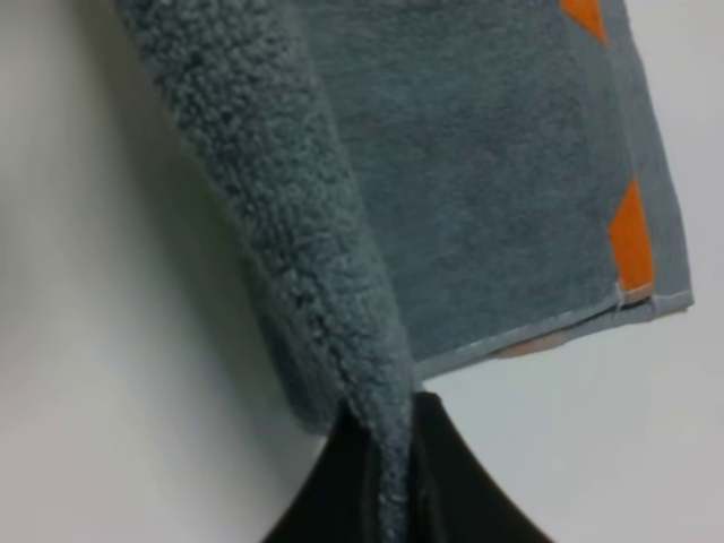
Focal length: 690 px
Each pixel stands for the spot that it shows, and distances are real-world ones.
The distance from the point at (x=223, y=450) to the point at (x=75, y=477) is 5 cm.
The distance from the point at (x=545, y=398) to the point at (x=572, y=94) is 13 cm.
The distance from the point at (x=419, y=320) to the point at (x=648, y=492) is 14 cm.
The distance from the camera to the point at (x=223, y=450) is 26 cm.
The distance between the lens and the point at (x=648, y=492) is 31 cm.
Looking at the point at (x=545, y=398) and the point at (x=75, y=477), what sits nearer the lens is the point at (x=75, y=477).
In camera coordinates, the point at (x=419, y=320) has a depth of 27 cm.
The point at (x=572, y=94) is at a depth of 29 cm.
